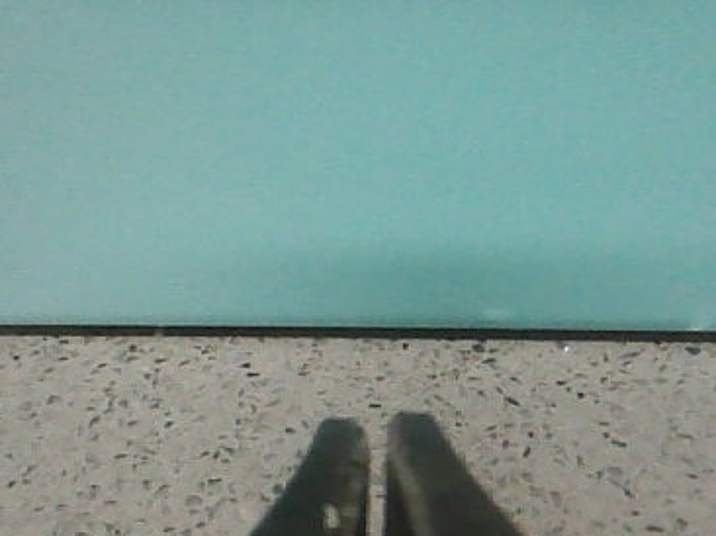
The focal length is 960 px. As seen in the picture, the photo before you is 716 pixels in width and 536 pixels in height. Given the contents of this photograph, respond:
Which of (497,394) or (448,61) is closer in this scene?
(448,61)

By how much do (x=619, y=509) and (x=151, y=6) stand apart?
12.1 cm

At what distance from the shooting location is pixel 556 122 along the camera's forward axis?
17.3 cm

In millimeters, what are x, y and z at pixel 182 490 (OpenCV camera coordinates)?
(-33, 41, 181)

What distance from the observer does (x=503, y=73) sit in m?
0.167

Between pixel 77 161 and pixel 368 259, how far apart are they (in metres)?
0.059

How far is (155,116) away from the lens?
0.575ft

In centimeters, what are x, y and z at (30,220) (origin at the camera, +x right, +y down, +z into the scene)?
(-6.4, -0.9, 19.1)

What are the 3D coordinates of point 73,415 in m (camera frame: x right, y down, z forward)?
(-0.057, 0.030, 0.196)

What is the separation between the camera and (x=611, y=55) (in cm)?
16.4

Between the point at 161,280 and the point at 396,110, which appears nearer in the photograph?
the point at 396,110

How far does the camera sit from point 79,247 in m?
0.195

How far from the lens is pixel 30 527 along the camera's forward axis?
0.573ft

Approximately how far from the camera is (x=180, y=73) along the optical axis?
16.9 centimetres

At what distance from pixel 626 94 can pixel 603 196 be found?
2.2cm

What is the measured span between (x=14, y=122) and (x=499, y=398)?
0.108m

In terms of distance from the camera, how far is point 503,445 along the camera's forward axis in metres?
0.188

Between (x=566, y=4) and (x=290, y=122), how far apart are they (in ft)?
0.171

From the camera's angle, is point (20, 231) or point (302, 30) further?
point (20, 231)

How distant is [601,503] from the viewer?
176 millimetres
